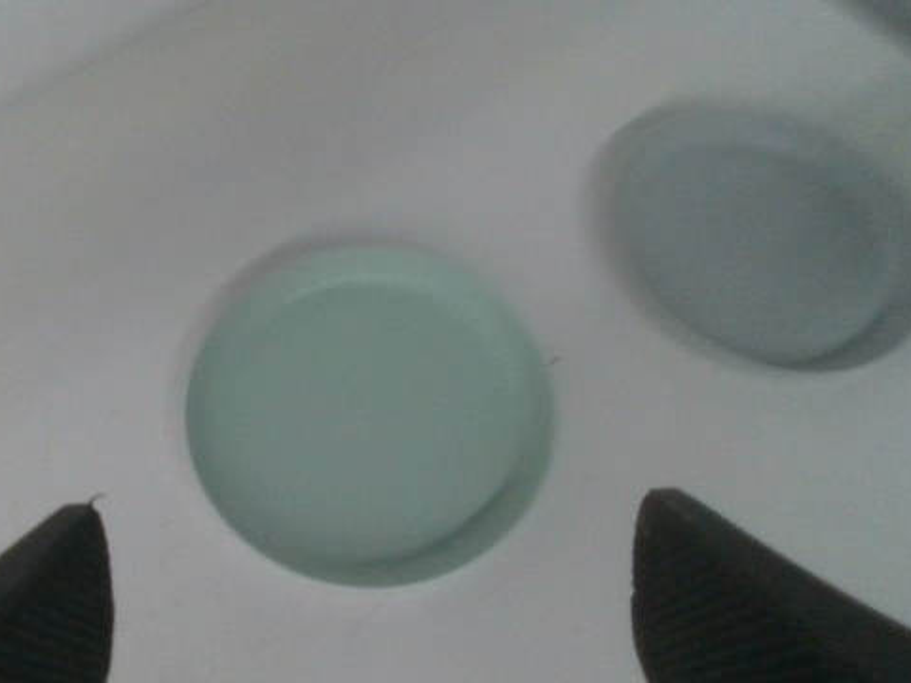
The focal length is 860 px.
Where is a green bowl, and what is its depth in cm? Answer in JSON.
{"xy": [371, 422], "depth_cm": 44.8}
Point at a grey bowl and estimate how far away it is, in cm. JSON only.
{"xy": [769, 226], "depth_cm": 52.3}
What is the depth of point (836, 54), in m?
0.60
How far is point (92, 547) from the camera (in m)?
0.11
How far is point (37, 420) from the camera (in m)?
0.45
